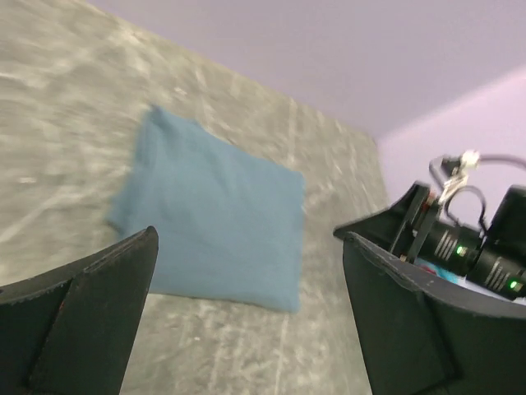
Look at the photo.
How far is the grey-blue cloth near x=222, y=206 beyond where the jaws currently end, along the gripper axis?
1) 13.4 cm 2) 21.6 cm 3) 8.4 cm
2
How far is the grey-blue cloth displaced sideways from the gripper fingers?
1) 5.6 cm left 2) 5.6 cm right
1
